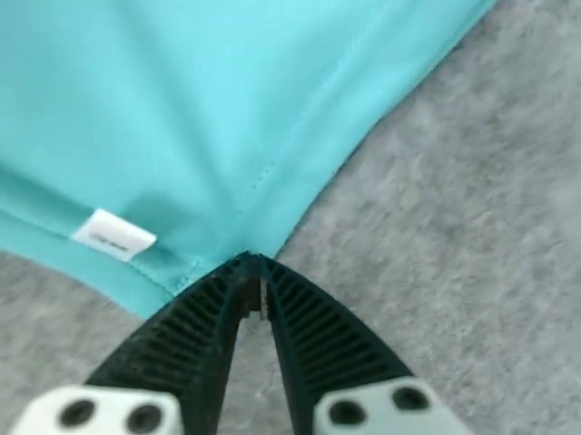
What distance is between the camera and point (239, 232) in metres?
0.123

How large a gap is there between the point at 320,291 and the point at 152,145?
0.202 feet

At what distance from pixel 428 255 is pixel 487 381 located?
0.196 feet

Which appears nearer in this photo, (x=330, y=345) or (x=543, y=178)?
(x=330, y=345)

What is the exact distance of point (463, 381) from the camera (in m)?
0.153

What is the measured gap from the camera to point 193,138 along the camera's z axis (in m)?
0.116

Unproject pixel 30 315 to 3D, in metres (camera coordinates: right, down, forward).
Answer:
(-0.073, 0.030, 0.119)

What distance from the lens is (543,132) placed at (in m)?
0.130

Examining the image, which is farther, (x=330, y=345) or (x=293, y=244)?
(x=293, y=244)

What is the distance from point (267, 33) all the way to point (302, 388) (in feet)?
0.287

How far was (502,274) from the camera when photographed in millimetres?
142

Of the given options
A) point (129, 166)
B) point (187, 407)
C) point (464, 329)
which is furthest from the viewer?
point (464, 329)

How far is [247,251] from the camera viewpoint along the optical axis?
12.4 centimetres

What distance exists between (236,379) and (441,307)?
0.073 m

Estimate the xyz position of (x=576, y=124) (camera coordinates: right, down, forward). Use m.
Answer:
(0.093, -0.027, 0.131)

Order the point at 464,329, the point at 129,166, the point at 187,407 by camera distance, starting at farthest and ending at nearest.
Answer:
the point at 464,329
the point at 129,166
the point at 187,407

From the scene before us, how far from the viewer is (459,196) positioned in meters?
0.131

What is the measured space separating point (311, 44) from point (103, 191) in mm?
70

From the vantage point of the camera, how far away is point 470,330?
0.147 meters

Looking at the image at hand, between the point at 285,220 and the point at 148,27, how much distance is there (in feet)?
0.209

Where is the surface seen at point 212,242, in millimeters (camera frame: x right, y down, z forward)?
(-22, 10, 124)

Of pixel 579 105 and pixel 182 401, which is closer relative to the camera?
pixel 182 401

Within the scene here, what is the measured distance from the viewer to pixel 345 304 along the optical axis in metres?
0.135
